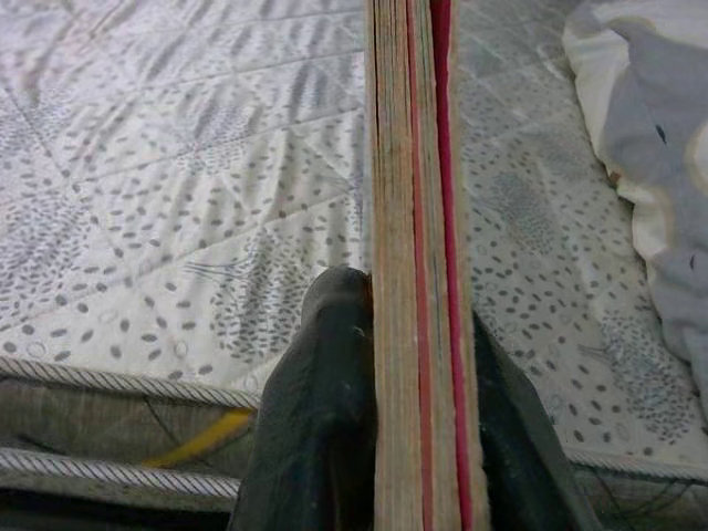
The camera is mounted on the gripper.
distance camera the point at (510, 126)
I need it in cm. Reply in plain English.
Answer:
Relative to the camera, the point at (510, 126) sits at a depth of 54.0 cm.
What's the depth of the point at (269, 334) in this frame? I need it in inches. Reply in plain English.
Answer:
The depth of the point at (269, 334) is 11.8 in.
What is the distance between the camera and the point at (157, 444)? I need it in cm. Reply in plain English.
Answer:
From the lens, the point at (157, 444) is about 27.3 cm away.
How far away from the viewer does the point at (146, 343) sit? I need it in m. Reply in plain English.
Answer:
Along the camera's viewing axis, the point at (146, 343) is 0.278 m out.
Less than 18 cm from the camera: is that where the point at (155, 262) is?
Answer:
No
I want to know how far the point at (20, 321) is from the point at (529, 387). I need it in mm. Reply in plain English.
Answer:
The estimated distance from the point at (529, 387) to the point at (20, 321) is 308 mm.
